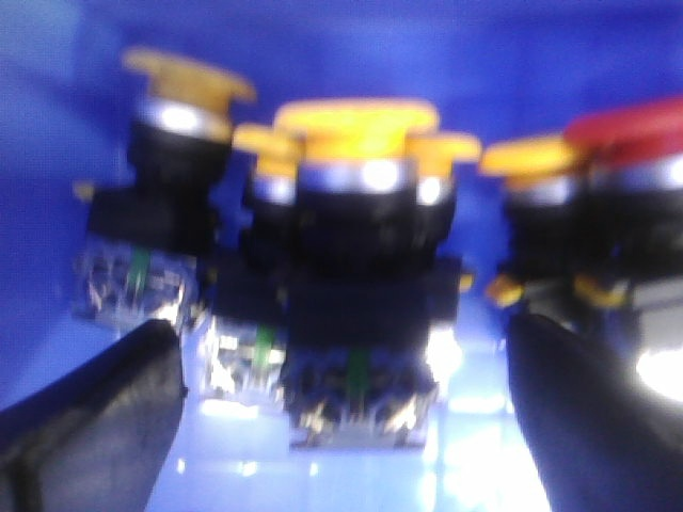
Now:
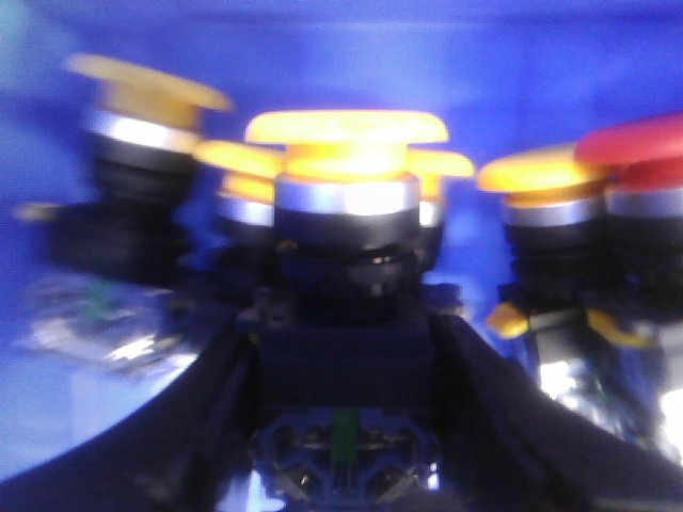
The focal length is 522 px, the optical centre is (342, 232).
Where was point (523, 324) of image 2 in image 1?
[518, 290]
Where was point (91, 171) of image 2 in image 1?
[134, 153]
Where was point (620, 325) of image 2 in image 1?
[603, 285]
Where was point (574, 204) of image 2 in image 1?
[562, 184]
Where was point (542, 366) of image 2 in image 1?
hidden
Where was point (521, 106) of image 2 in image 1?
[517, 98]
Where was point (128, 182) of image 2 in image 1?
[168, 164]
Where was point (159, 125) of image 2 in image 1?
[197, 112]
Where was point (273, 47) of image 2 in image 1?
[293, 43]
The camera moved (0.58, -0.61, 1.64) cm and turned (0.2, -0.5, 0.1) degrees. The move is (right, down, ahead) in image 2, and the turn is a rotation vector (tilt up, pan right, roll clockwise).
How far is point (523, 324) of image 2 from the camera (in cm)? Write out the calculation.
In image 1: (518, 290)
Lens distortion: small
With the camera's turn undone = (518, 290) rotated by (-0.2, 0.5, -0.1) degrees = (523, 292)
Shift in y = 292 - 324 = -32 px
Pixels from centre = 292 - 232 = 60 px
Depth = (focal length · move down - pixels from centre · move ahead) / shift = (522 · (-0.61) - 60 · 1.64) / (-32) = (-318.42 - 98.4) / (-32) = -416.82 / (-32) = 13.0 cm
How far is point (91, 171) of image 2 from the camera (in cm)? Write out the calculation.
In image 1: (134, 153)
Lens distortion: small
With the camera's turn undone = (134, 153) rotated by (-0.2, 0.5, -0.1) degrees = (139, 155)
Shift in x = 139 - 91 = 48 px
Pixels from centre = 139 - 342 = -203 px
Depth = (focal length · move right - pixels from centre · move ahead) / shift = (522 · 0.58 - (-203) · 1.64) / 48 = (302.76 - (-332.92)) / 48 = 635.68 / 48 = 13.2 cm
